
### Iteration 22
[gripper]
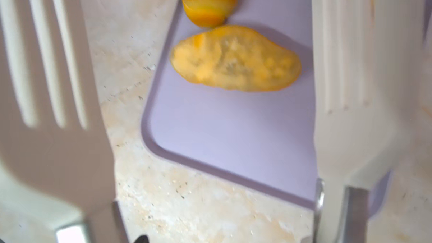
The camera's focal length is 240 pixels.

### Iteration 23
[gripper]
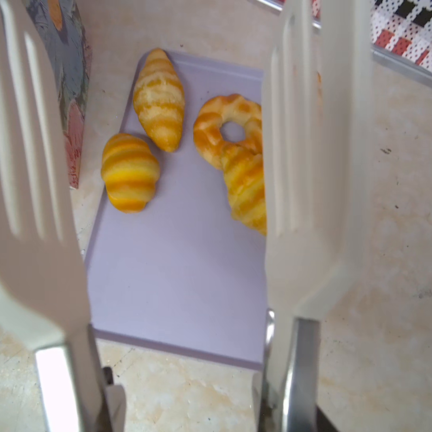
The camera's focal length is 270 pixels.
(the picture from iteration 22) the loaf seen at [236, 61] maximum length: 13 cm
